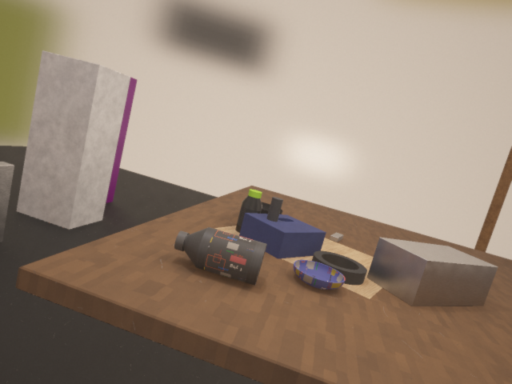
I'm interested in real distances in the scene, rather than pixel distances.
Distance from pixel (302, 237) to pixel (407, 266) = 206 mm
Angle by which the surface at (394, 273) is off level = 90°
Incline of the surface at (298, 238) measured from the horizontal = 90°
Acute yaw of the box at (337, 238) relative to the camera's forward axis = 24°
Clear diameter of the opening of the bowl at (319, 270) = 88 mm
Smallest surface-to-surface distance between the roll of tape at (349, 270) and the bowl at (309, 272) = 6 mm
